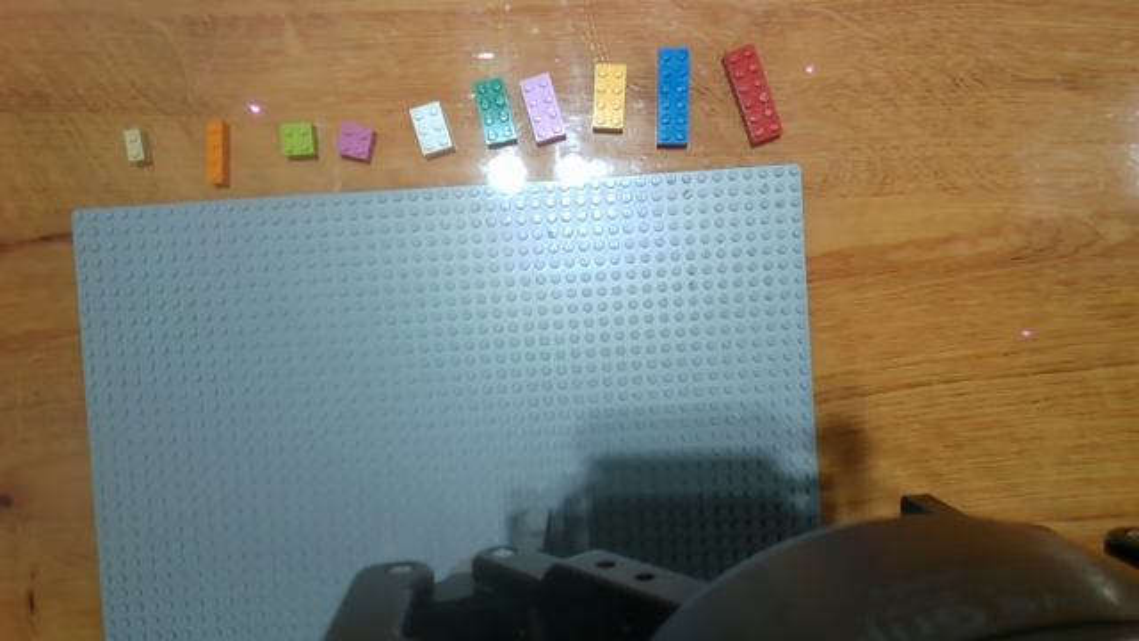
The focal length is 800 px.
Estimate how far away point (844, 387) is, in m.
0.428
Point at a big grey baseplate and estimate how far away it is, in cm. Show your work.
Location: (445, 357)
Edges: (89, 432), (812, 386)
Apparent size = √((812 - 89)² + (432 - 386)²) = 724 px
True size ≈ 38.4 cm
Depth = focal length · true size / apparent size = 800 · 38.4 / 724 = 42.4 cm
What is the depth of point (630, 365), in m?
0.426
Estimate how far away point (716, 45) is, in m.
0.424
